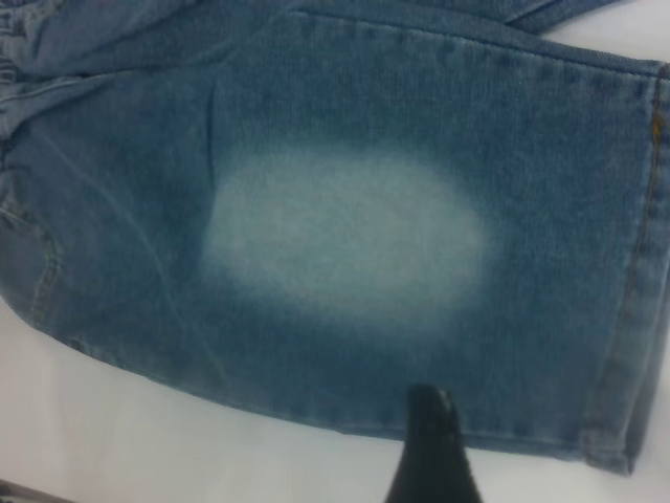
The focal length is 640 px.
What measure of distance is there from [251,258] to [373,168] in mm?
86

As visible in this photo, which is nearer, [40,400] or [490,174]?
[490,174]

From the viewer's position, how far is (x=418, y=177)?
33.7cm

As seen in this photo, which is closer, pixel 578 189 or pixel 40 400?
pixel 578 189

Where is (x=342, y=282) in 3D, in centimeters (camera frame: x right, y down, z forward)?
(0.7, 1.4, 34.6)

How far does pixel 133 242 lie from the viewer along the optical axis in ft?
1.273

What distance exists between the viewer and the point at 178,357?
1.239 feet

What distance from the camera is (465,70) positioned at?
0.332m

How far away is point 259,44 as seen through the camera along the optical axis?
0.377 meters

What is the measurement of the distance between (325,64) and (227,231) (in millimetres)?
110

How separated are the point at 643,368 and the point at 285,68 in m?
0.243

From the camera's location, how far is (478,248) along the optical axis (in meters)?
0.321

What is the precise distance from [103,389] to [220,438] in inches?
3.80

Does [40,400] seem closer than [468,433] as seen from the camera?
No

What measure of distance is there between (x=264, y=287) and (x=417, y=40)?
0.158m

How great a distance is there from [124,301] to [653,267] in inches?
11.45

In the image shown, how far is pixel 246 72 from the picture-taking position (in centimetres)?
37.7

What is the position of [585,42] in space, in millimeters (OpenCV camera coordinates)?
(125, -104, 313)

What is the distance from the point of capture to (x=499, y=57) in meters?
0.326

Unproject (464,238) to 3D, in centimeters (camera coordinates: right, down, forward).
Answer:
(6.9, -1.0, 32.4)

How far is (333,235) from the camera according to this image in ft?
1.156
